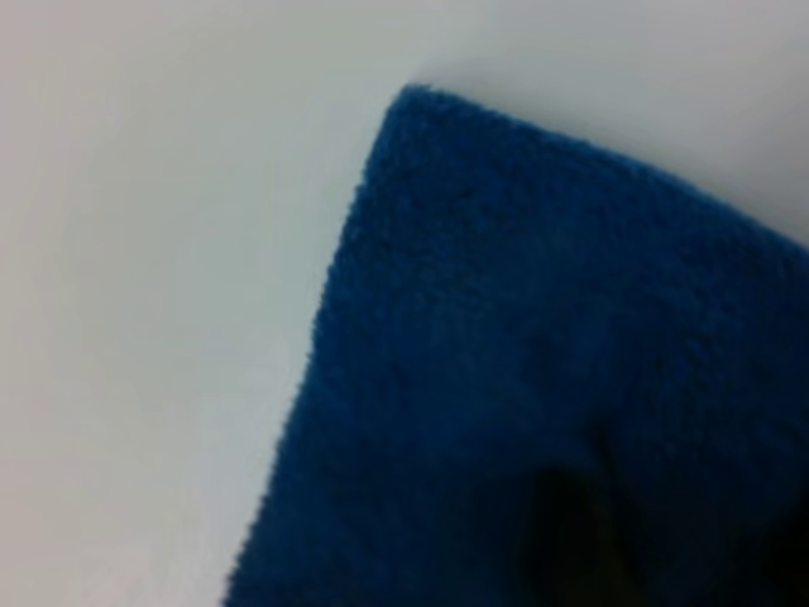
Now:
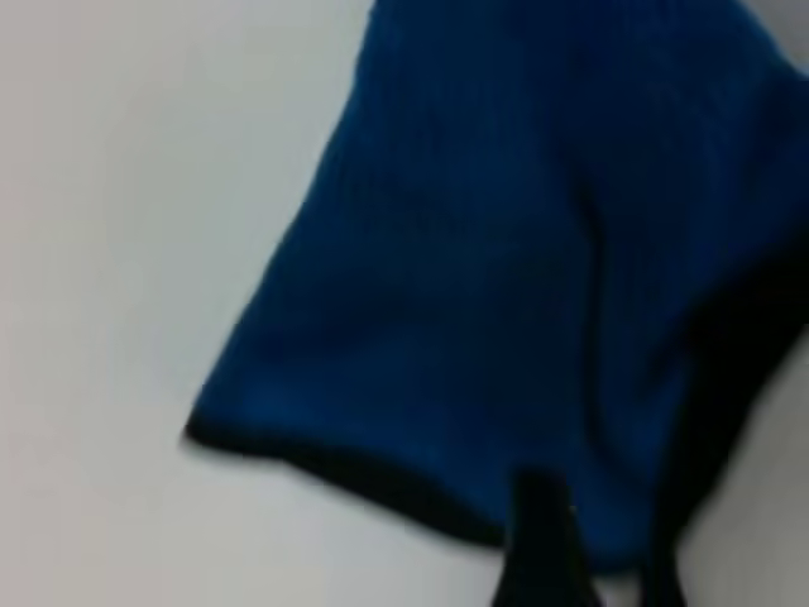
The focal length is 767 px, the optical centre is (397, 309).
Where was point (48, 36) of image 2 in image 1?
[58, 77]
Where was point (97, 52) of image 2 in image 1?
[114, 107]
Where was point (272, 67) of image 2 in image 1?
[326, 161]
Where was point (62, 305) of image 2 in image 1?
out of view
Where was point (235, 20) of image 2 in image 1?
[293, 100]
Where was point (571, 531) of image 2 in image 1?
on the gripper
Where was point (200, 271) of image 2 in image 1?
[176, 399]
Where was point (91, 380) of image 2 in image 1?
out of view
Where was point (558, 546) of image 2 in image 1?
on the gripper
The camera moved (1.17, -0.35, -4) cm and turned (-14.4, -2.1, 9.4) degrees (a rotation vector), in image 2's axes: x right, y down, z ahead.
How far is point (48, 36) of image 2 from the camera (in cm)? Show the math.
Match in image 1: (58, 77)
Lens distortion: small
Corrected for the turn = (58, 77) rotated by (14.4, 2.1, -9.4) degrees = (4, -83)
Parallax in y = -83 - 36 = -119 px
Pixels from centre = -83 - 309 = -392 px
Depth = (focal length * move down - pixels from centre * move ahead) / parallax = (767 * (-0.35) - (-392) * (-4)) / (-119) = (-268.45 - 1568) / (-119) = -1836.45 / (-119) = 15.4 cm
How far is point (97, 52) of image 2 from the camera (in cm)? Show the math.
Match in image 1: (114, 107)
Lens distortion: small
Corrected for the turn = (114, 107) rotated by (14.4, 2.1, -9.4) degrees = (72, -60)
Parallax in y = -60 - 52 = -112 px
Pixels from centre = -60 - 309 = -369 px
Depth = (focal length * move down - pixels from centre * move ahead) / parallax = (767 * (-0.35) - (-369) * (-4)) / (-112) = (-268.45 - 1476) / (-112) = -1744.45 / (-112) = 15.6 cm
